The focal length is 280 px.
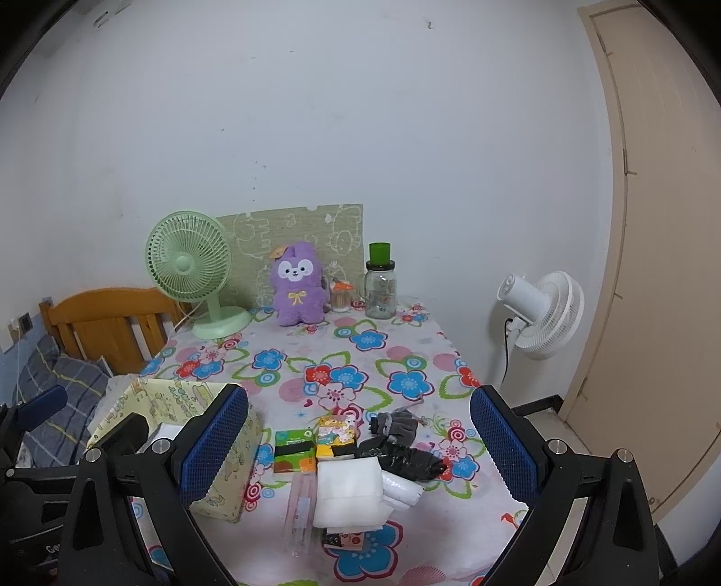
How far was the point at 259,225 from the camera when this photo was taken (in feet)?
2.406

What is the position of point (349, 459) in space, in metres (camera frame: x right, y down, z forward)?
(-0.010, 0.190, 0.313)

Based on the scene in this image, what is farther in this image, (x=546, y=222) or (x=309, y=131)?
(x=546, y=222)

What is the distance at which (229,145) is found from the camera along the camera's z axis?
0.625 meters

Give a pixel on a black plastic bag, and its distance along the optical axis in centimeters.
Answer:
[401, 460], 30.1 centimeters

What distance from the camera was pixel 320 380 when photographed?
496mm

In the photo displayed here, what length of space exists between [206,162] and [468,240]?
829mm

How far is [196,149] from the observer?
611mm

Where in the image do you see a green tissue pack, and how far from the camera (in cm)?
(294, 455), 31.0 cm

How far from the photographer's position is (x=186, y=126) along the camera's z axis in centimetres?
57.3

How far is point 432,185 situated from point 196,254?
2.140 feet

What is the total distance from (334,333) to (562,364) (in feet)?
3.860

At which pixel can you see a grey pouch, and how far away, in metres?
[397,424], 0.342 metres

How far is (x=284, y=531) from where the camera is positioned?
229 millimetres

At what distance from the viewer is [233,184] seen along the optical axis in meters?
0.675

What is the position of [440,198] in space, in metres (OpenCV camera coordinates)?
(0.245, -0.325, 0.749)

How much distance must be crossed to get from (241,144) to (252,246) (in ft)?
1.004

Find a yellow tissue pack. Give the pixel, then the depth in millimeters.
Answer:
(336, 437), 343 millimeters

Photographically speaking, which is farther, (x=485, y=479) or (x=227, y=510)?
(x=485, y=479)

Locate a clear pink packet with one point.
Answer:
(300,510)

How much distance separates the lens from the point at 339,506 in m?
0.236

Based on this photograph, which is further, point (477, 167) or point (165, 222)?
point (477, 167)

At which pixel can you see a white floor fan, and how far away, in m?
(545, 310), 0.693 m
